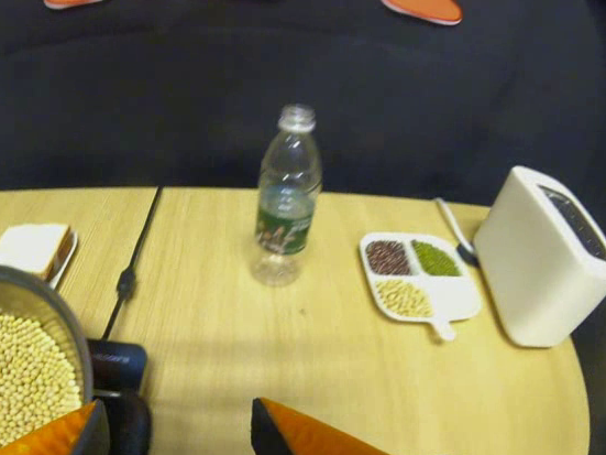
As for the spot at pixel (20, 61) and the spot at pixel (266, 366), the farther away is the spot at pixel (20, 61).
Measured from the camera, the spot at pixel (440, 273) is 45 centimetres away.
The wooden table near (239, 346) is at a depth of 33 centimetres.
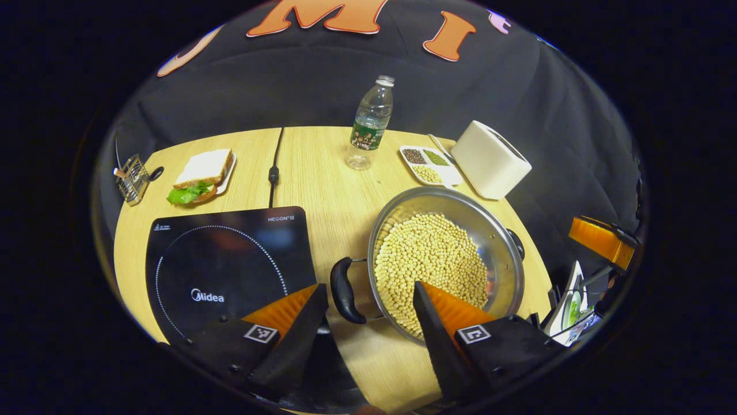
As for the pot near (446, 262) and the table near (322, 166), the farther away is the table.
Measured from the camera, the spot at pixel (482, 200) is 45 centimetres away.
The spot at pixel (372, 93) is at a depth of 26 centimetres.
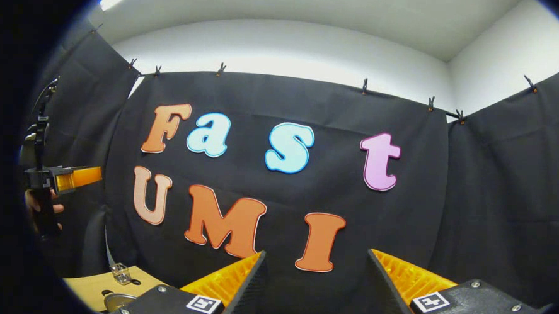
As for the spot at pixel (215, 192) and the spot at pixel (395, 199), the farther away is the spot at pixel (215, 192).
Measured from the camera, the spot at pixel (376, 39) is 160 centimetres away.
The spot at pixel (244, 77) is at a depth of 92 centimetres.
